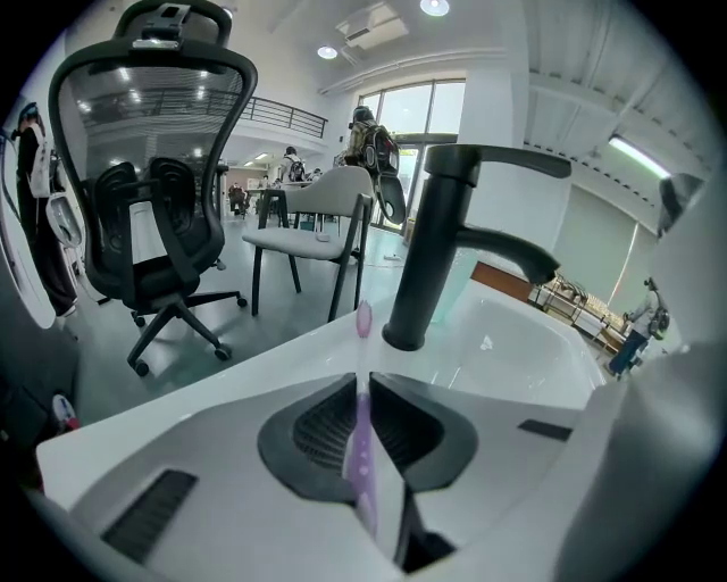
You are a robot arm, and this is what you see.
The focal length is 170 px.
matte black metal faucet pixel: (437,244)
